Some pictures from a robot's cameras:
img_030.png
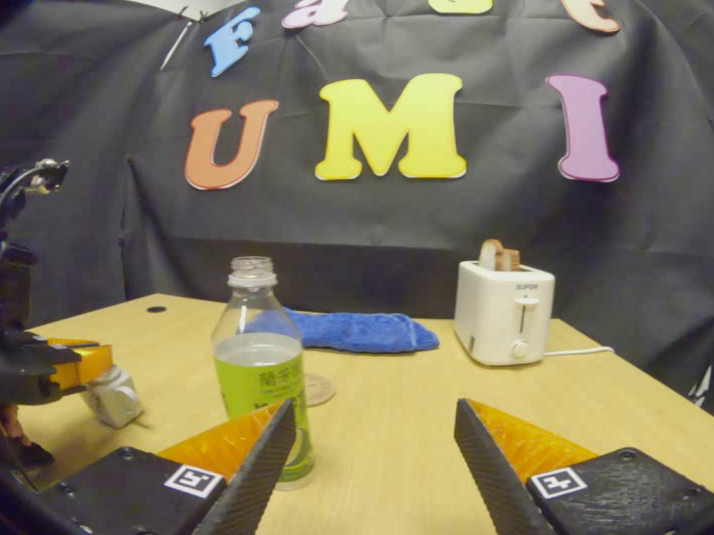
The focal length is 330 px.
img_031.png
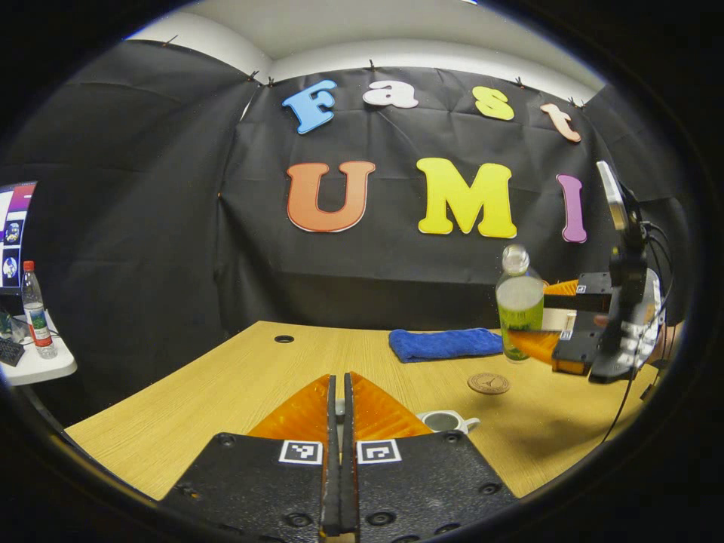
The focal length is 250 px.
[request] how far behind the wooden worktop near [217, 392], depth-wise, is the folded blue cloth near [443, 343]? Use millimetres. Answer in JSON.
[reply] {"result_mm": 262}
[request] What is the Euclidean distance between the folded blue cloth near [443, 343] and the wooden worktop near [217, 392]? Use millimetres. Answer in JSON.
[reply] {"result_mm": 499}
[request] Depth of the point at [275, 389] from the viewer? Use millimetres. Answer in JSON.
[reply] {"result_mm": 329}
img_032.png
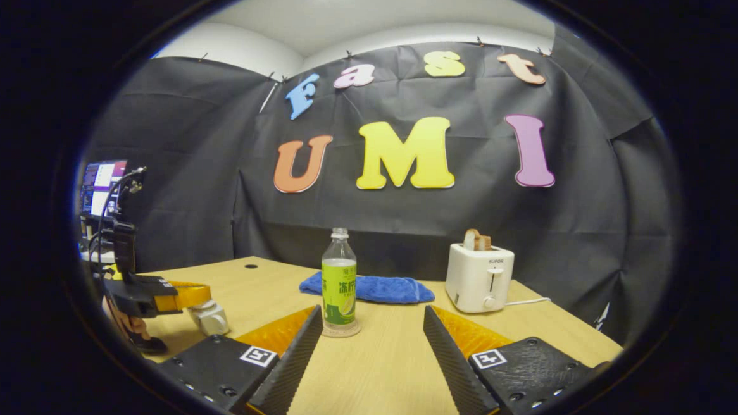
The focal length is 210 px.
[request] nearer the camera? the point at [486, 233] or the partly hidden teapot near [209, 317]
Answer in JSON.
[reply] {"result": "partly hidden teapot near [209, 317]"}
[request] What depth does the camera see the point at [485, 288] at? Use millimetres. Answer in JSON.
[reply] {"result_mm": 364}
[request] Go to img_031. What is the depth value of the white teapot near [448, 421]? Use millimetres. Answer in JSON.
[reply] {"result_mm": 193}
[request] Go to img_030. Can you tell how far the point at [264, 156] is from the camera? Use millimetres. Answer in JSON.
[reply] {"result_mm": 802}
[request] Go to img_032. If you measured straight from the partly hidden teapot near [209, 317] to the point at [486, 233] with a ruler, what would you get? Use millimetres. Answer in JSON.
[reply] {"result_mm": 753}
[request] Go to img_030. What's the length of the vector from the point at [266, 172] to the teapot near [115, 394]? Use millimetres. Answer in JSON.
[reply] {"result_mm": 705}
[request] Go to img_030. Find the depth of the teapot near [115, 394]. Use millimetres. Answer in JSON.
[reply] {"result_mm": 242}
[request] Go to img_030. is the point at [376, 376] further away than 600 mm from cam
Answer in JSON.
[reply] {"result": false}
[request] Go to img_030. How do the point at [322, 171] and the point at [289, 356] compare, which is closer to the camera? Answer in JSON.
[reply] {"result": "point at [289, 356]"}
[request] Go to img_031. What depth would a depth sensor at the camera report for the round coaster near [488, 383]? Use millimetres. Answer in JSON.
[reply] {"result_mm": 357}
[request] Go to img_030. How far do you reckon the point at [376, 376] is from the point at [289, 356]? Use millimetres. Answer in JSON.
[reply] {"result_mm": 274}
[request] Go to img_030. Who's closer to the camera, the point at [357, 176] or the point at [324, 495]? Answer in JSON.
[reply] {"result": "point at [324, 495]"}
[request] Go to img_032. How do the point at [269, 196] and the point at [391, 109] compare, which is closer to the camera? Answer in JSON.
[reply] {"result": "point at [391, 109]"}
